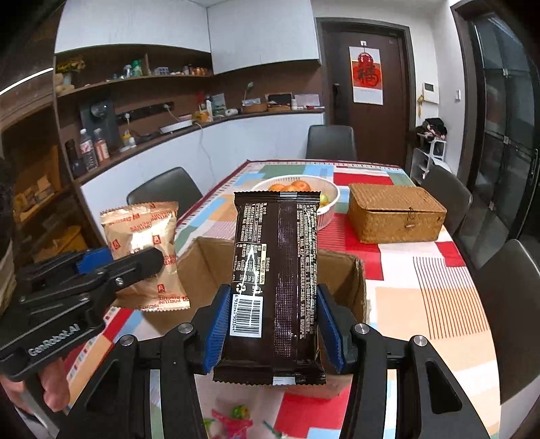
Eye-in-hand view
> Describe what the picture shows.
Black robotic grippers with blue parts hold a dark brown package and a crinkly printed packet by an open cardboard box on a colorful striped table, with chairs, shelves and a dark door around the room.
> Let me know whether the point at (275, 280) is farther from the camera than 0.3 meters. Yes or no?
No
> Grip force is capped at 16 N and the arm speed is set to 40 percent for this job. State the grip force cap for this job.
16 N
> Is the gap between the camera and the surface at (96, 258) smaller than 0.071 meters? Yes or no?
No
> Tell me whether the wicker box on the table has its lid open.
No, the wicker box's lid is closed.
